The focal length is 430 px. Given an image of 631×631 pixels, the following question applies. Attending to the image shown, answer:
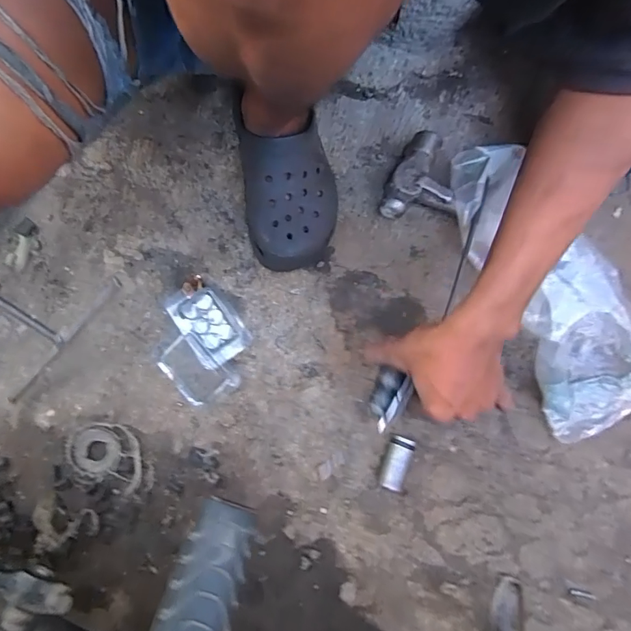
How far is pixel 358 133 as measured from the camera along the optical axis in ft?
1.97

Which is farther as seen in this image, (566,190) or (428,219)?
(428,219)

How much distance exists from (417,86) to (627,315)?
391 mm

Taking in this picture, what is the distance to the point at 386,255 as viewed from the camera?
57.2 centimetres

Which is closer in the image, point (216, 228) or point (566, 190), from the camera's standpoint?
point (566, 190)

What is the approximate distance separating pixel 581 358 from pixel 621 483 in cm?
14.3

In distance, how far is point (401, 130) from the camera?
0.61m

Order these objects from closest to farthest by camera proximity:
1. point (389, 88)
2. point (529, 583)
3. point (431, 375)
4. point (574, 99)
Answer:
point (574, 99)
point (431, 375)
point (529, 583)
point (389, 88)

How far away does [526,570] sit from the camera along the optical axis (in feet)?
1.76

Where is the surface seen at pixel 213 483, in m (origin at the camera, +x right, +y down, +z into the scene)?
(-0.121, 0.190, 0.489)

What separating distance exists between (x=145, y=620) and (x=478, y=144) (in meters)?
0.72

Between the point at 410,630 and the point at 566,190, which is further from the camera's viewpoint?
the point at 410,630

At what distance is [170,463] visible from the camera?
0.49 meters

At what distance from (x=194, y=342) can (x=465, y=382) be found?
290mm

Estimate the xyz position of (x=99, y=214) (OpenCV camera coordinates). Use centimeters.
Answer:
(-28.5, -13.4, 51.1)

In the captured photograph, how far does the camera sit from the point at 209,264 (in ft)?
1.74

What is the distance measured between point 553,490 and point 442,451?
12.9 centimetres

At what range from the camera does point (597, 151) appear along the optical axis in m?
0.33

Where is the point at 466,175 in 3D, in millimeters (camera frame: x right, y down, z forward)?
(181, -179, 567)

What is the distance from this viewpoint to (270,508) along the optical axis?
1.658 feet

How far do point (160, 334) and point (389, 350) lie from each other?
0.27 m

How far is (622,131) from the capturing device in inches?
12.60

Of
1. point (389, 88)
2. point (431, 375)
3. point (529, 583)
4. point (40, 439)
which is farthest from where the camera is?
point (389, 88)
